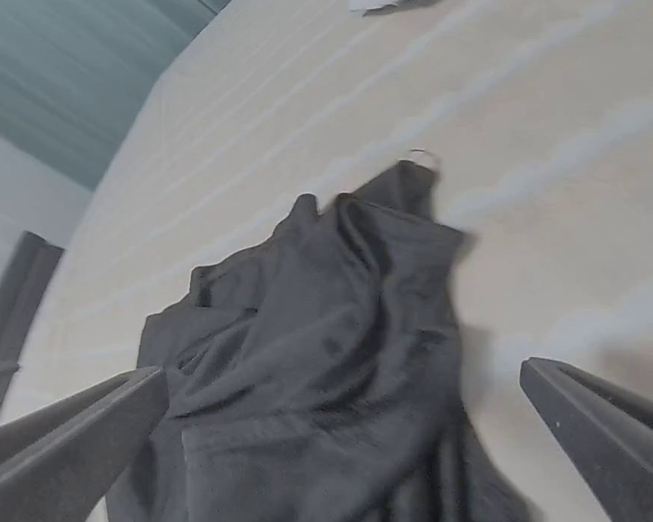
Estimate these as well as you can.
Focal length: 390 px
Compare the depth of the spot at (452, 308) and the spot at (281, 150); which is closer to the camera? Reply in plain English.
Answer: The closer one is the spot at (452, 308).
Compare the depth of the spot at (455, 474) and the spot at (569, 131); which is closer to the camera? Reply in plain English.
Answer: The closer one is the spot at (455, 474).
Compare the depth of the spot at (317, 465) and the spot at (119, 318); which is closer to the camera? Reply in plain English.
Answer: The closer one is the spot at (317, 465).
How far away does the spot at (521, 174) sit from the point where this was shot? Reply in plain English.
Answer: Maybe 16.9 cm.
